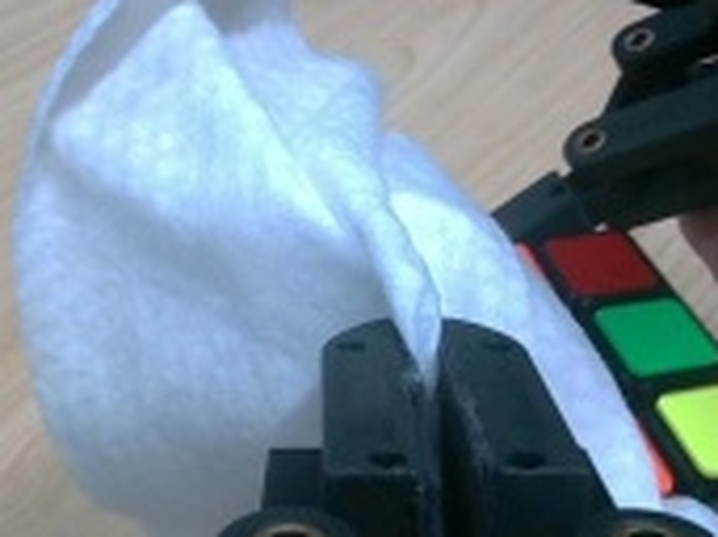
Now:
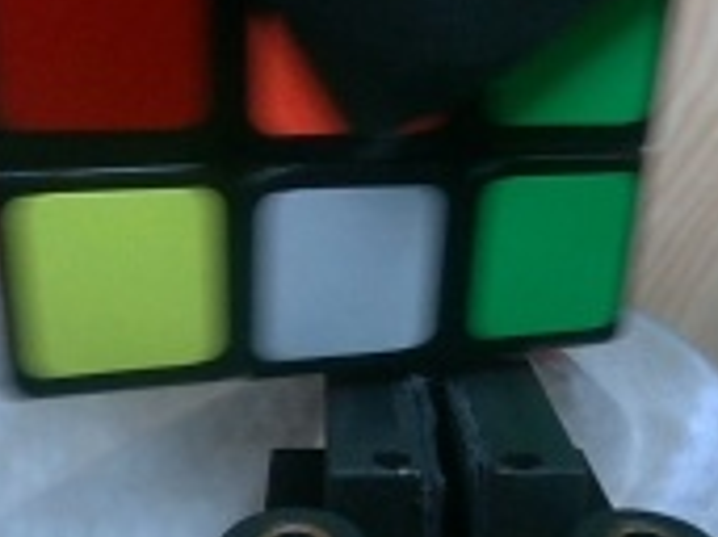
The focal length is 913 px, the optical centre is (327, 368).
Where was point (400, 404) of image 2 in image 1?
on the gripper
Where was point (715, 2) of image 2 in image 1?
out of view
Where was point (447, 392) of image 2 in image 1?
on the gripper
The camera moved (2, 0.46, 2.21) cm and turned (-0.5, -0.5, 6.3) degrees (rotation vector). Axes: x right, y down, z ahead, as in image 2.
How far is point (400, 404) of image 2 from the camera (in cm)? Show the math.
In image 1: it moves with the camera, so can't triangulate
Depth by eye ≈ 10.3 cm
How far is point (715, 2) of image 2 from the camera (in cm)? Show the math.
In image 1: out of view, so can't triangulate
Depth by eye ≈ 34.5 cm
